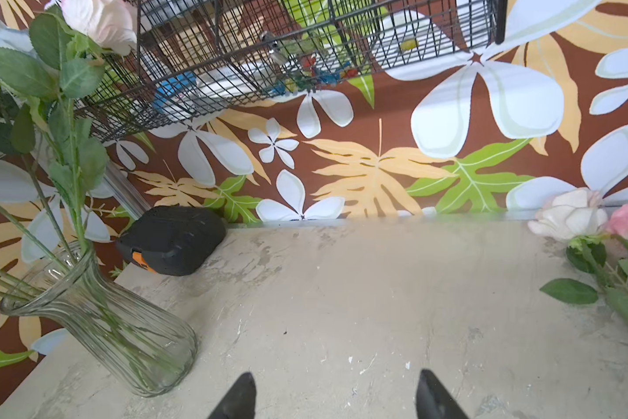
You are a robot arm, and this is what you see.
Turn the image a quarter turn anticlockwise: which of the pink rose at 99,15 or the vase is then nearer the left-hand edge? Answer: the pink rose
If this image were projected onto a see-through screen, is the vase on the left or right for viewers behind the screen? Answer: right
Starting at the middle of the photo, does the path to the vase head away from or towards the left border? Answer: towards
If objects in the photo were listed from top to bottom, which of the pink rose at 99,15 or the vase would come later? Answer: the vase
